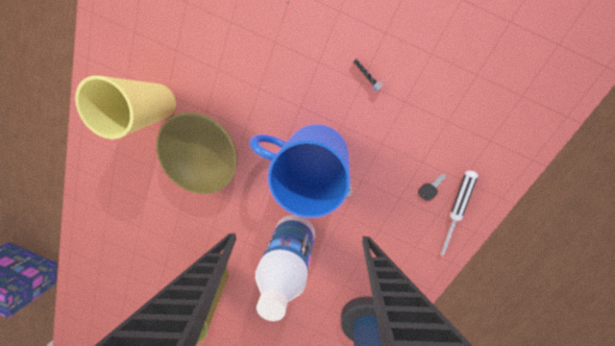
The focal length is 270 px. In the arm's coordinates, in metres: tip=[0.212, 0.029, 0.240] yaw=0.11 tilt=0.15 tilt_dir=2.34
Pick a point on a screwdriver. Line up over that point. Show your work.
Screwdriver: pixel (460, 203)
Where the gripper would land: (325, 144)
Gap right in the picture ≈ 0.179 m
Gap up in the picture ≈ -0.070 m
Picture right, in the arm's axes = (cos(yaw), sin(yaw)) = (cos(0.11), sin(0.11)) = (0.994, 0.110)
Picture up, in the arm's axes = (-sin(yaw), cos(yaw)) = (-0.110, 0.994)
Move = gap right · picture right + gap up · picture up = 0.179 · (0.994, 0.110) + (-0.070) · (-0.110, 0.994) = (0.186, -0.050) m
New position = tip + move = (0.212, 0.029) + (0.186, -0.050) = (0.398, -0.021) m
Length of the move = √(0.186² + (-0.050)²) = 0.193 m
Lined up to begin with (within 0.02 m)? 0.193 ≥ 0.02, so no
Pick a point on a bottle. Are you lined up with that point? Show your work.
Bottle: pixel (284, 265)
Where the gripper would land: (325, 144)
Gap right in the picture ≈ -0.036 m
Gap up in the picture ≈ -0.117 m
Picture right, in the arm's axes = (cos(yaw), sin(yaw)) = (cos(0.11), sin(0.11)) = (0.994, 0.110)
Picture up, in the arm's axes = (-sin(yaw), cos(yaw)) = (-0.110, 0.994)
Move = gap right · picture right + gap up · picture up = -0.036 · (0.994, 0.110) + (-0.117) · (-0.110, 0.994) = (-0.023, -0.120) m
New position = tip + move = (0.212, 0.029) + (-0.023, -0.120) = (0.189, -0.091) m
Length of the move = √((-0.023)² + (-0.120)²) = 0.122 m
Lined up (within 0.02 m)? 0.122 ≥ 0.02, so no
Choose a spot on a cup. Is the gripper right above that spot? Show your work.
Cup: pixel (113, 107)
Where the gripper would land: (325, 144)
Gap right in the picture ≈ -0.255 m
Gap up in the picture ≈ 0.050 m
Picture right, in the arm's axes = (cos(yaw), sin(yaw)) = (cos(0.11), sin(0.11)) = (0.994, 0.110)
Picture up, in the arm's axes = (-sin(yaw), cos(yaw)) = (-0.110, 0.994)
Move = gap right · picture right + gap up · picture up = -0.255 · (0.994, 0.110) + 0.050 · (-0.110, 0.994) = (-0.259, 0.022) m
New position = tip + move = (0.212, 0.029) + (-0.259, 0.022) = (-0.047, 0.051) m
Length of the move = √((-0.259)² + 0.022²) = 0.260 m
Lined up (within 0.02 m)? 0.260 ≥ 0.02, so no
